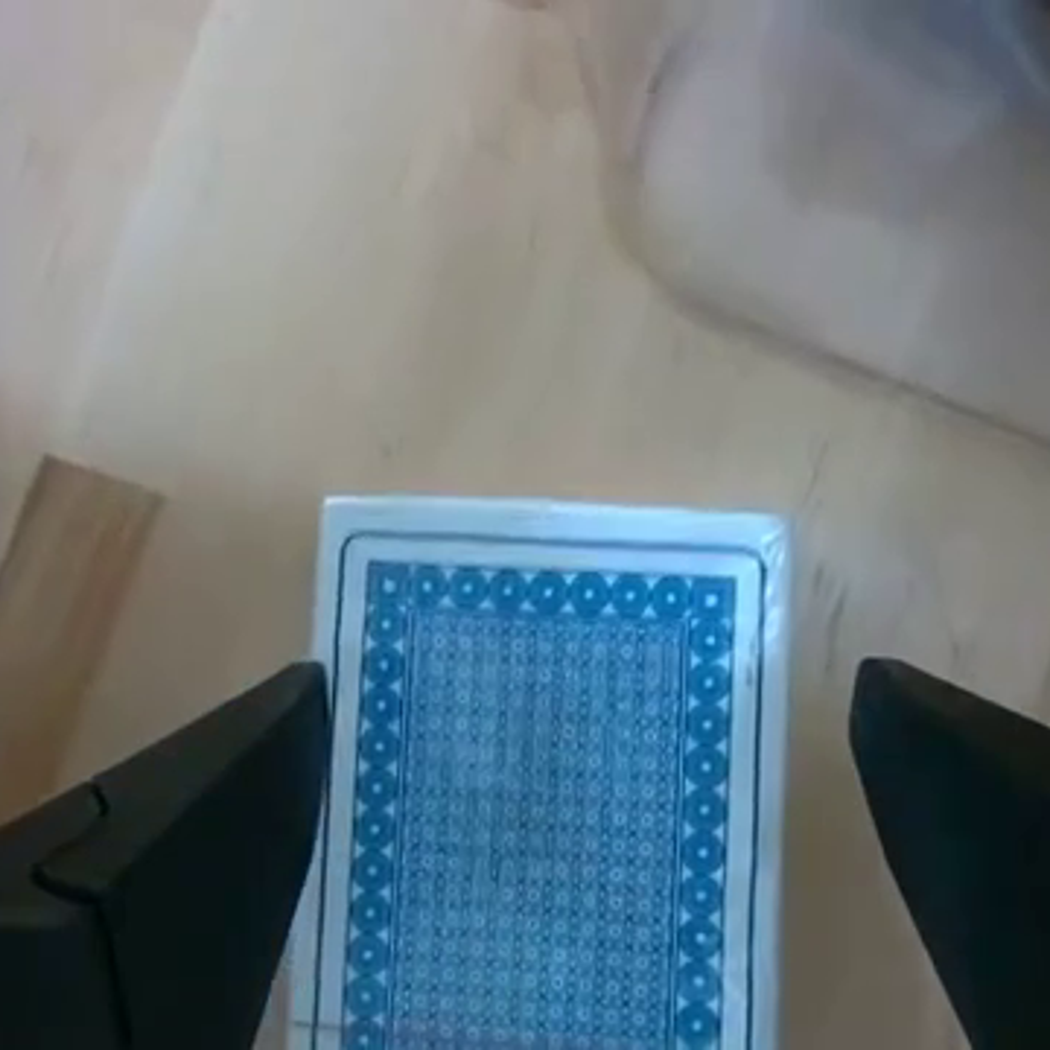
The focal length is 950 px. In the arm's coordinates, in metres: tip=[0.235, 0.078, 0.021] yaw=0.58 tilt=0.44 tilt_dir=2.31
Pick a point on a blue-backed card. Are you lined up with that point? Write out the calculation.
Blue-backed card: at (549, 774)
Going straight down, the gripper lands at: (599, 692)
Offset right in the image ≈ -0.007 m
Offset up in the image ≈ -0.010 m
Image right, in the arm's axes = (cos(yaw), sin(yaw)) = (cos(0.58), sin(0.58)) = (0.836, 0.548)
Image up, in the arm's axes = (-sin(yaw), cos(yaw)) = (-0.548, 0.836)
Move = offset right · image right + offset up · image up = -0.007 · (0.836, 0.548) + (-0.010) · (-0.548, 0.836) = (0.000, -0.012) m
New position = tip + move = (0.235, 0.078) + (0.000, -0.012) = (0.235, 0.066) m
Distance to move = √(0.000² + (-0.012)²) = 0.012 m
Lined up (within 0.02 m)? 0.012 < 0.02, so yes
